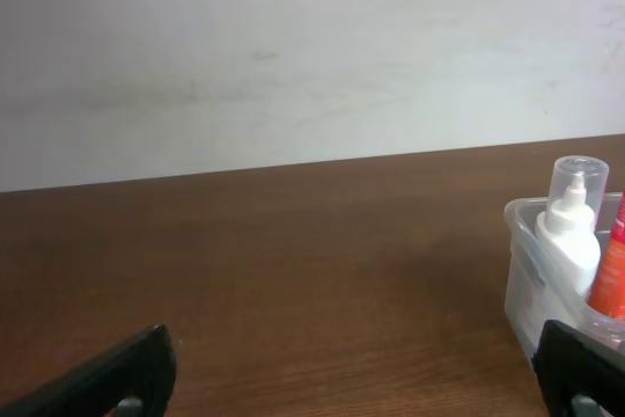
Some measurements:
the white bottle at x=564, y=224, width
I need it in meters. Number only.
0.032
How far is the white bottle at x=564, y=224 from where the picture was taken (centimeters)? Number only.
24.5
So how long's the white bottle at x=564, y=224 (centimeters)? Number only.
6.5
